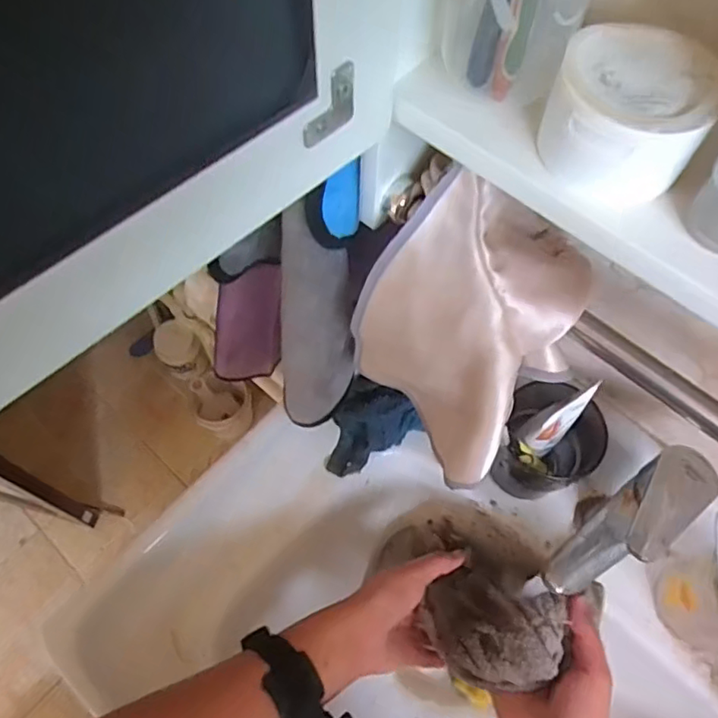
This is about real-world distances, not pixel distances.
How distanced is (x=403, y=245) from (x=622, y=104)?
14.6 cm

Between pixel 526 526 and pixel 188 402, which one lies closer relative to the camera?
pixel 526 526

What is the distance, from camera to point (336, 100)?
0.825ft

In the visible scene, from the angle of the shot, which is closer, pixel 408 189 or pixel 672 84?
pixel 672 84

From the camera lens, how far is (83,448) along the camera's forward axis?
5.024 ft

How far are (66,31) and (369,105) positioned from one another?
0.434ft

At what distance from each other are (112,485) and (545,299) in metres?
1.34

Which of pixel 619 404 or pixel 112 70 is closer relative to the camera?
pixel 112 70

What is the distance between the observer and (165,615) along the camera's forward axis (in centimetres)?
49.5

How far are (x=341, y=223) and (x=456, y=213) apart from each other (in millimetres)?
78

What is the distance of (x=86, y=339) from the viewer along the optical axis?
236mm

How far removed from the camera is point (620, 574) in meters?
0.60

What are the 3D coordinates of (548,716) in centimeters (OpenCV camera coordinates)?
(13.6, 25.6, 41.3)

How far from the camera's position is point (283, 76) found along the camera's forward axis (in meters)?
0.24

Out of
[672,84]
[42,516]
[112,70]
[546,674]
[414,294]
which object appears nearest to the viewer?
[112,70]

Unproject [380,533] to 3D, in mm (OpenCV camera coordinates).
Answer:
(23, 182, 603)

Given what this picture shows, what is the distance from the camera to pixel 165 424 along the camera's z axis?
1.43m

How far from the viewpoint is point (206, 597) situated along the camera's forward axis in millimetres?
515

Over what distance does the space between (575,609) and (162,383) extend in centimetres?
121.4

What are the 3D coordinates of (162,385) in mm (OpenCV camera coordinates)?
(-497, 66, 1458)

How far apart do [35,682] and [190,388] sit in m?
0.68

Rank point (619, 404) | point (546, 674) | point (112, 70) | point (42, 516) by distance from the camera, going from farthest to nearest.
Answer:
point (42, 516) > point (619, 404) > point (546, 674) > point (112, 70)

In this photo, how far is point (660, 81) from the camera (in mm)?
238
